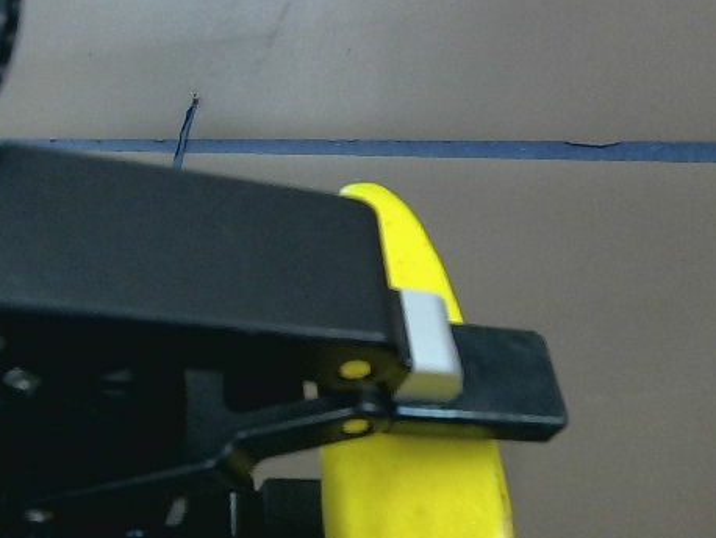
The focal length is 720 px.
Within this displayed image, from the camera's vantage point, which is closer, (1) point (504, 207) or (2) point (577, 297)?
(2) point (577, 297)

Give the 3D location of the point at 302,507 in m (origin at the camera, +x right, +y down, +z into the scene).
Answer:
(-0.013, 0.055, 0.166)

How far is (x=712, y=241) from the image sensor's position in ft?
1.052

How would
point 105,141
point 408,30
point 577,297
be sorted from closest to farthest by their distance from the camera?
point 577,297
point 408,30
point 105,141

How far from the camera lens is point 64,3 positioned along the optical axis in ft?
2.194

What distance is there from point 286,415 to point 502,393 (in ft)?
0.125

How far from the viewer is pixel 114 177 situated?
0.099 meters

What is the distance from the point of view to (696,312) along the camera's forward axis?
0.317 meters

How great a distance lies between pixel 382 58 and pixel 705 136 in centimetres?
19.8

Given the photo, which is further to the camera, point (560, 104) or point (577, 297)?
point (560, 104)

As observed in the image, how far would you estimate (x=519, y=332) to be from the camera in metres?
0.131

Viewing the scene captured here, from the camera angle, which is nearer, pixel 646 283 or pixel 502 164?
pixel 646 283

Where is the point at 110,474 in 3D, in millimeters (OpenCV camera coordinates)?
(-40, 33, 116)

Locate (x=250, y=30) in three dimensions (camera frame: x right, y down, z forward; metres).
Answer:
(-0.076, -0.170, 0.522)

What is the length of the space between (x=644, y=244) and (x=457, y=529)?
0.246 metres

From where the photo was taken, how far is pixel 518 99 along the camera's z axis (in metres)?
0.391

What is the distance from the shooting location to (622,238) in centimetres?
34.2

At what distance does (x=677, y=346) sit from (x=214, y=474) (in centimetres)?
26.1

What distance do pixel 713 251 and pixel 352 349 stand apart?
0.885 ft

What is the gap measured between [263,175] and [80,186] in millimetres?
389

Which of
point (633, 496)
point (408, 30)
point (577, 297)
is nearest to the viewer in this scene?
point (633, 496)

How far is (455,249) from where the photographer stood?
15.33 inches

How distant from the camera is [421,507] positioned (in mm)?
129
